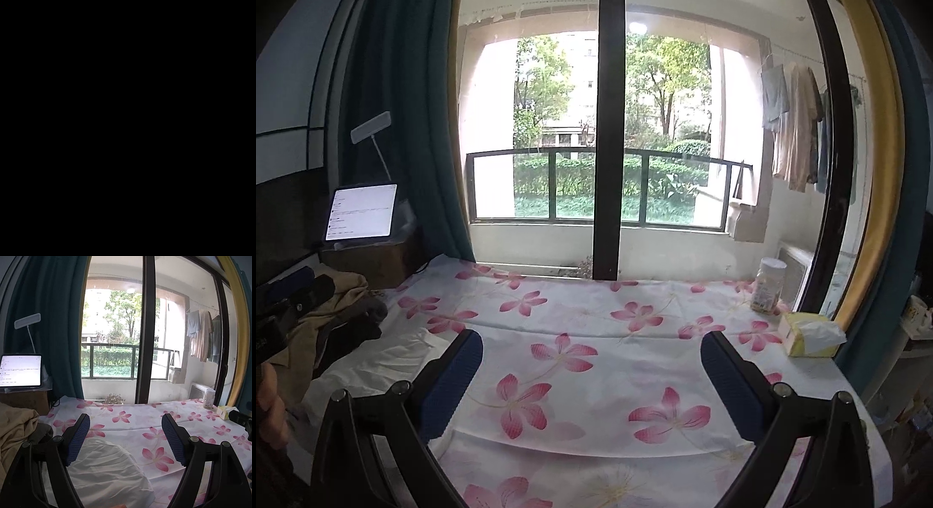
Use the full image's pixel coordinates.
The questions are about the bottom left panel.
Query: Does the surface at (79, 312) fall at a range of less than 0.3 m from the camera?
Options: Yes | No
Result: No
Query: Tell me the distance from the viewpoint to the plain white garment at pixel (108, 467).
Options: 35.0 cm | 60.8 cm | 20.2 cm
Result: 20.2 cm
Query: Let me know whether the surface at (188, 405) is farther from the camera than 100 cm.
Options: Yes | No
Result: No
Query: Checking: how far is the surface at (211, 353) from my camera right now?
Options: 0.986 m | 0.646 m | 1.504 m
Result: 1.504 m
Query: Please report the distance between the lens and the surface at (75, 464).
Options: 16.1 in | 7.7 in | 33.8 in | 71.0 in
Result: 7.7 in
